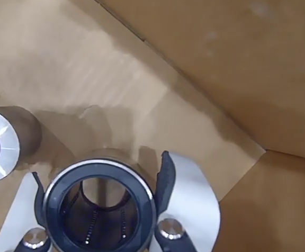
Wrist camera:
Depth to point x=29, y=144, please. No need to be exact. Tell me briefly. Answer: 5 inches from the camera.
Camera distance of point x=254, y=76? No need to be exact. Answer in a sentence. Answer: It's about 5 inches away.
For this image, determine the depth of point x=61, y=138. No need to be exact. Answer in a sentence. Answer: I'd estimate 6 inches.
how far behind point x=241, y=55, depth-wise, is point x=47, y=54? No need to be exact. Tell me briefly. Answer: Looks like 2 inches.
Give me the direct distance from point x=241, y=55 to point x=61, y=138. No need to be exact. Tell me briefly. Answer: Roughly 5 inches.
